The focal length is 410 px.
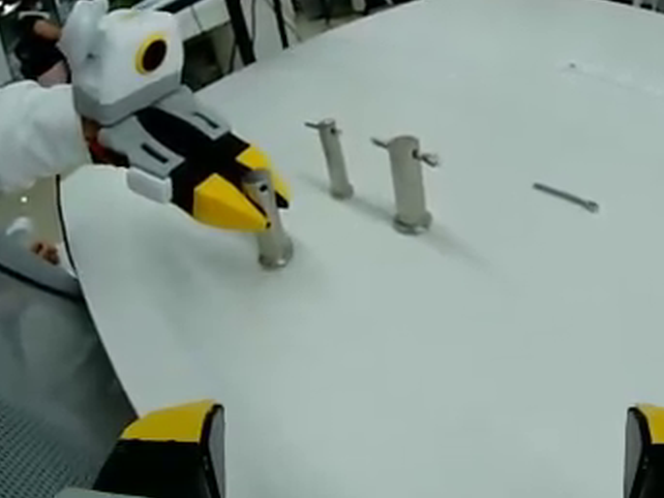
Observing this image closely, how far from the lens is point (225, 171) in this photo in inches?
10.53

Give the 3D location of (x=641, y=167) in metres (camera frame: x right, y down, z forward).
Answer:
(0.256, -0.068, 0.268)

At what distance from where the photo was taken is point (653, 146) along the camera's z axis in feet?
0.934

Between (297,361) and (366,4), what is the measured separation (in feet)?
8.595

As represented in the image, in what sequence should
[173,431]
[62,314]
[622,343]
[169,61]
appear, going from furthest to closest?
[62,314], [169,61], [622,343], [173,431]

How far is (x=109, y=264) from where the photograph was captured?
0.334 meters

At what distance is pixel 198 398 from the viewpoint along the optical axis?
21.9cm

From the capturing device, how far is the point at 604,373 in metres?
0.168

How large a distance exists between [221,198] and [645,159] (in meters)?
0.339

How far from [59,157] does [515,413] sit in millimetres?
355

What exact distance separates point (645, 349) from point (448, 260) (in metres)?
0.133

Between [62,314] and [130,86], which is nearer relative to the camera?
[130,86]

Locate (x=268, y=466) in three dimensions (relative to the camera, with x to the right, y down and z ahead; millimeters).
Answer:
(-35, 106, 182)

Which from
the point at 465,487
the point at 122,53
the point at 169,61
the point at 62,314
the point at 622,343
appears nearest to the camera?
the point at 465,487

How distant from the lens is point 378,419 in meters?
0.188

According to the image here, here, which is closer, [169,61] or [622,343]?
[622,343]

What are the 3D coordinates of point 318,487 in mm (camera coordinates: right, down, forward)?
(-11, 111, 169)

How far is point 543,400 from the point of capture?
171mm

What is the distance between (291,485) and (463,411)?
0.297 ft

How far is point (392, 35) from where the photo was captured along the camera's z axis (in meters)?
0.632

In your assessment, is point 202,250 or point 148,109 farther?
point 202,250

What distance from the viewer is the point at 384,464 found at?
0.171 meters

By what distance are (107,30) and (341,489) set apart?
0.943 feet
